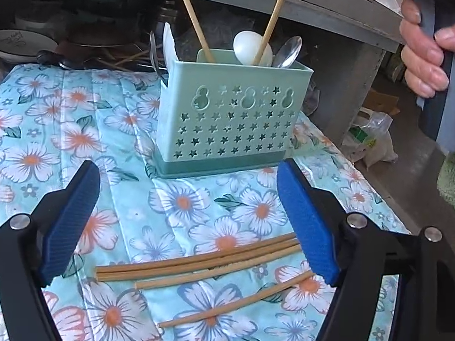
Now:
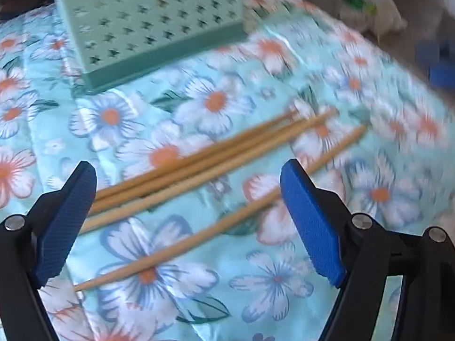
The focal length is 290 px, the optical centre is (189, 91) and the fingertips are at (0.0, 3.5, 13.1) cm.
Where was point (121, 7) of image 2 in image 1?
[213, 123]
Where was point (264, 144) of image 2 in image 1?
[291, 247]
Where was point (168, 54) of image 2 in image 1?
[228, 163]
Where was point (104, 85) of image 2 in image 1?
[175, 174]
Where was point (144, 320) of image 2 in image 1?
out of view
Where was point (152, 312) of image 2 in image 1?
out of view
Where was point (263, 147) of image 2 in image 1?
[290, 250]
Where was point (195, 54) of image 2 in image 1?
[247, 169]
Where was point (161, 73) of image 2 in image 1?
[224, 178]
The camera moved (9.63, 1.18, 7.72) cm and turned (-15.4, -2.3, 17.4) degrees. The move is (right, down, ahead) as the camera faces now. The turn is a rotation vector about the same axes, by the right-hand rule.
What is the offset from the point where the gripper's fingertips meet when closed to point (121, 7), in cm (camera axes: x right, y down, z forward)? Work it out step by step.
In image 1: (213, 123)
Lens distortion: small
Without the rotation = (213, 123) rotated by (15.4, 2.3, -17.4) degrees = (222, 35)
Shift in x = 222 - 121 = 101 px
Pixels from centre = 222 - 189 = 33 px
Depth = (focal length * move right - pixels from centre * move ahead) / shift = (290 * 9.63 - 33 * 7.72) / 101 = (2792.7 - 254.76) / 101 = 2537.94 / 101 = 25.1 cm
Right of the camera ≈ -6.2 cm
Down from the camera ≈ -7.6 cm
From the fingertips = (right, down, depth) - fingertips = (-6.2, -7.6, 25.1) - (0.0, 3.5, 13.1) = (-6.2, -11.1, 12.0) cm
Is that point where the fingertips would close? no
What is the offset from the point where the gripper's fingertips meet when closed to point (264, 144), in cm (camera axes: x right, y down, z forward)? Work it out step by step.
In image 1: (291, 247)
Lens distortion: too large to triangulate
Depth ≈ 20.6 cm
Right of the camera ≈ 5.5 cm
Down from the camera ≈ 3.9 cm
From the fingertips = (right, down, depth) - fingertips = (5.5, 3.9, 20.6) - (0.0, 3.5, 13.1) = (5.5, 0.4, 7.5) cm
Is that point where the fingertips would close? no
